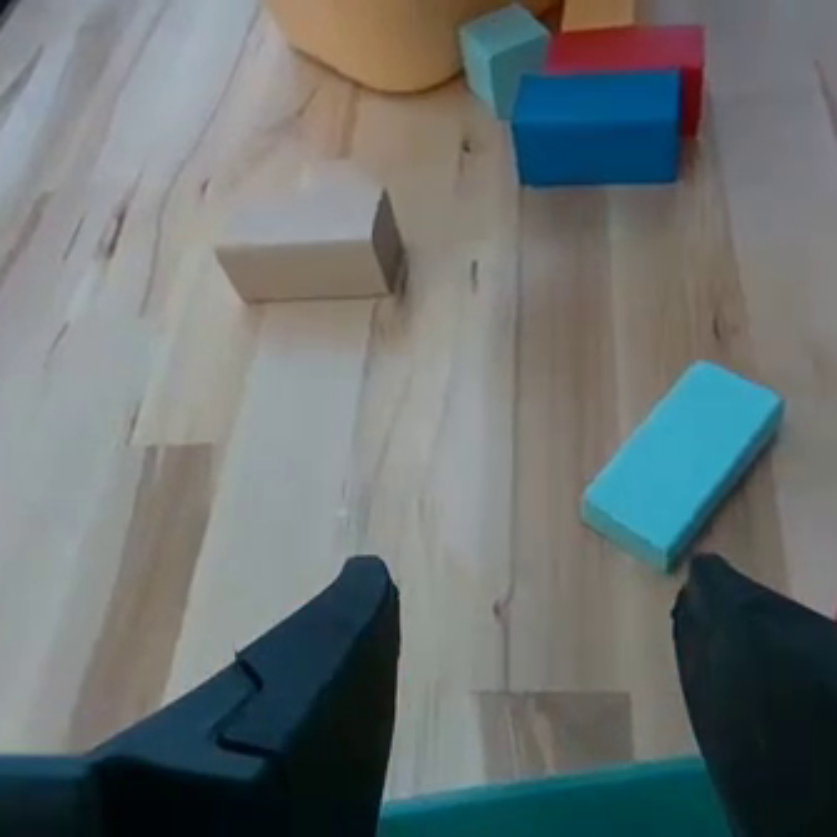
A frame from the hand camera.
> Is the blue block at (x=655, y=495) on the gripper's right or left side? Format: JSON
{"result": "right"}
> Is the plain wooden block at (x=311, y=246) on the gripper's right or left side? Format: JSON
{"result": "left"}
> How much more must the gripper move forward for its fingers to be level with the plain wooden block at (x=311, y=246)? In cm, please. Format: JSON
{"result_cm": 19.5}
